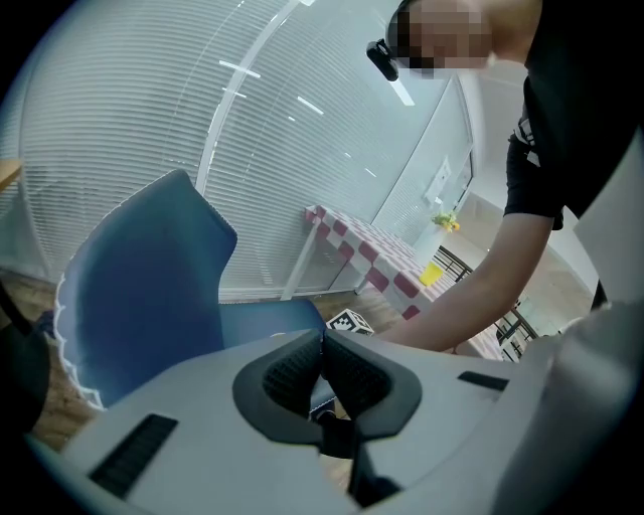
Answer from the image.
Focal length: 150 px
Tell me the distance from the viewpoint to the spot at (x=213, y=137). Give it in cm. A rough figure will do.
39 cm
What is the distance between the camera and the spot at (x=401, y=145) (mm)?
831 mm
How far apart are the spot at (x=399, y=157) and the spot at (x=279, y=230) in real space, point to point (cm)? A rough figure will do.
96 cm
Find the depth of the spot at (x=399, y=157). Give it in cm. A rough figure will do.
89 cm
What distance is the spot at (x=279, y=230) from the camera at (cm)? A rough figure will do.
80 cm
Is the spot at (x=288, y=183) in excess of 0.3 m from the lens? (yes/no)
yes
